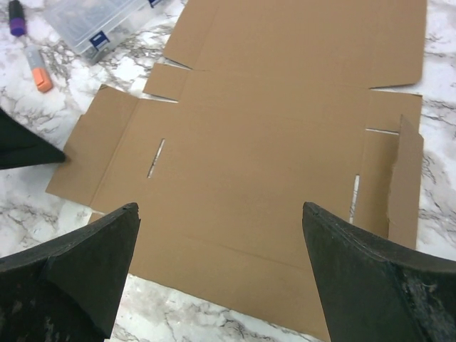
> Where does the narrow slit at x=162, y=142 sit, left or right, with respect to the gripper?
left
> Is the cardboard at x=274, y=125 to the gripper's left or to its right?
right
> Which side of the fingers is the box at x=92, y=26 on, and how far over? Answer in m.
0.21 m left
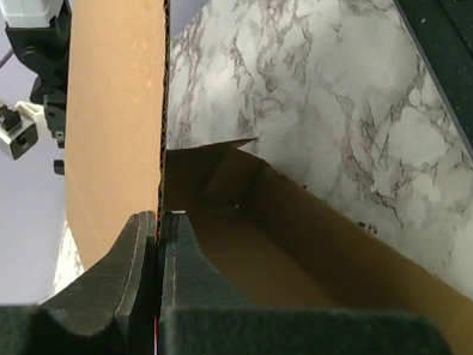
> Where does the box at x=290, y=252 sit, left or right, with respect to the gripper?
right
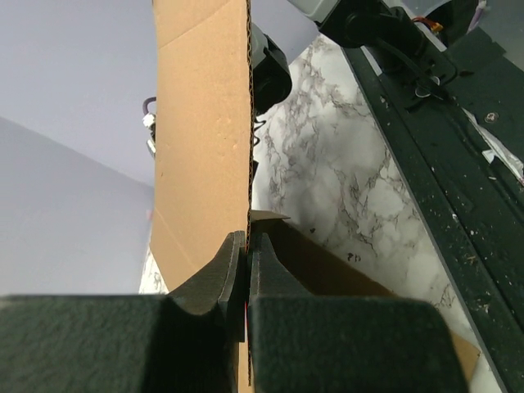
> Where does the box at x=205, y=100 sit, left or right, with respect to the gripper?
left
